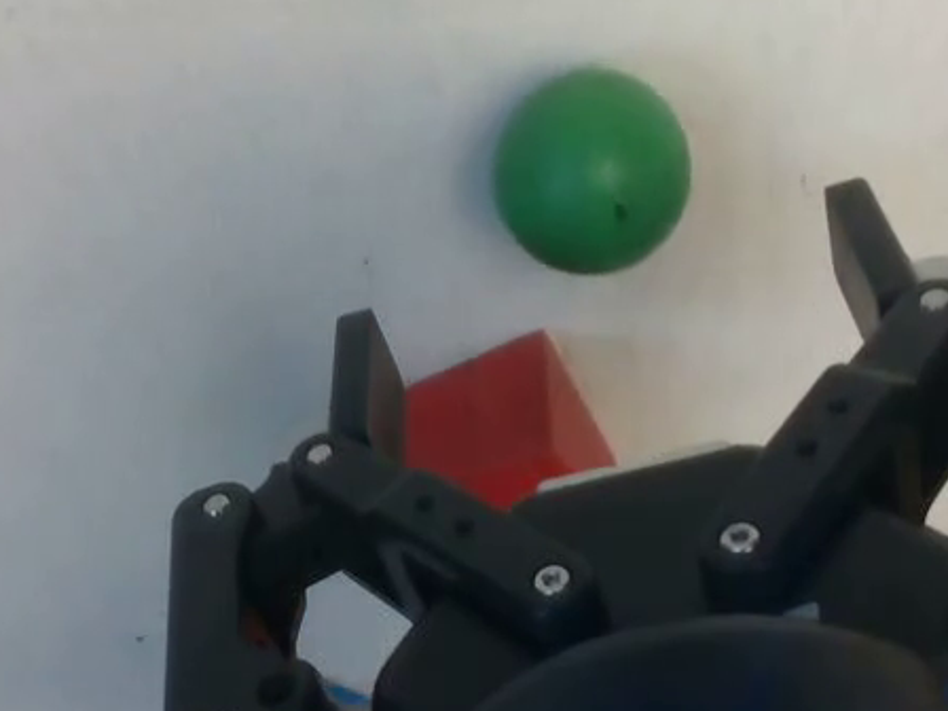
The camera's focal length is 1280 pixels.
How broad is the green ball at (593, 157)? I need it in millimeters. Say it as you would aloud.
forty-two millimetres
